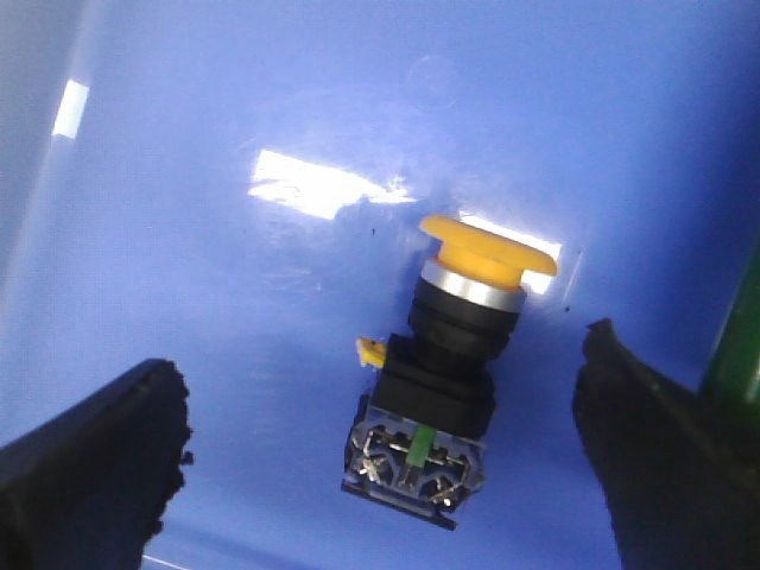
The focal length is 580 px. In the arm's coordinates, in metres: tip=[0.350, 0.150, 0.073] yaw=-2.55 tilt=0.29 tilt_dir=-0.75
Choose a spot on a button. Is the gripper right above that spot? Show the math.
Button: at (445, 367)
Spot straight below the gripper: (386, 366)
Offset right in the image ≈ 0.017 m
Offset up in the image ≈ 0.000 m
Image right, in the arm's axes = (cos(yaw), sin(yaw)) = (cos(-2.55), sin(-2.55)) = (-0.830, -0.558)
Image up, in the arm's axes = (-sin(yaw), cos(yaw)) = (0.558, -0.830)
Move = offset right × image right + offset up × image up = 0.017 × (-0.830, -0.558) + 0.000 × (0.558, -0.830) = (-0.014, -0.009) m
Target = tip + move = (0.350, 0.150) + (-0.014, -0.009) = (0.336, 0.141) m
Length of the move = √((-0.014)² + (-0.009)²) = 0.017 m
Lined up (within 0.02 m)? 0.017 < 0.02, so yes
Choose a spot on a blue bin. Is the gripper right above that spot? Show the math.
Blue bin: at (214, 286)
Spot straight below the gripper: (386, 366)
Offset right in the image ≈ -0.056 m
Offset up in the image ≈ 0.017 m
Image right, in the arm's axes = (cos(yaw), sin(yaw)) = (cos(-2.55), sin(-2.55)) = (-0.830, -0.558)
Image up, in the arm's axes = (-sin(yaw), cos(yaw)) = (0.558, -0.830)
Move = offset right × image right + offset up × image up = -0.056 × (-0.830, -0.558) + 0.017 × (0.558, -0.830) = (0.056, 0.017) m
Target = tip + move = (0.350, 0.150) + (0.056, 0.017) = (0.406, 0.167) m
Length of the move = √(0.056² + 0.017²) = 0.059 m
Lined up (within 0.02 m)? 0.059 ≥ 0.02, so no
